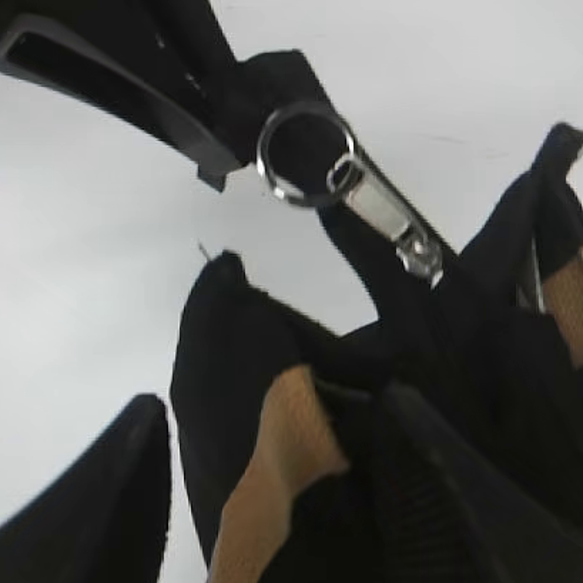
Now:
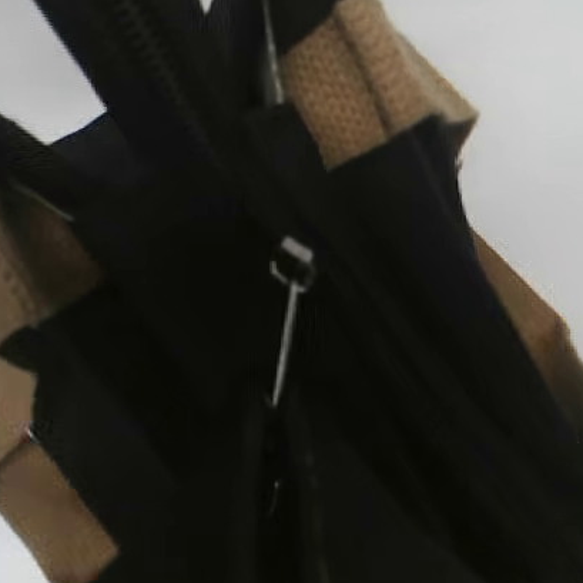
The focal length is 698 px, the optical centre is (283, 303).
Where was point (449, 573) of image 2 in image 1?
on the gripper
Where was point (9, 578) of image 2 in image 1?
out of view
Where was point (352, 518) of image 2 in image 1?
on the gripper
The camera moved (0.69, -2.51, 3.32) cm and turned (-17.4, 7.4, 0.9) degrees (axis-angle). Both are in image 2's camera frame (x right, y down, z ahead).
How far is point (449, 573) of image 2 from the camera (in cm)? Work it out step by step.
In image 1: it moves with the camera, so can't triangulate
Depth by eye ≈ 7.0 cm
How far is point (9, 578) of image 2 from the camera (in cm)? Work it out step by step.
In image 1: out of view, so can't triangulate
Depth by eye ≈ 29.7 cm
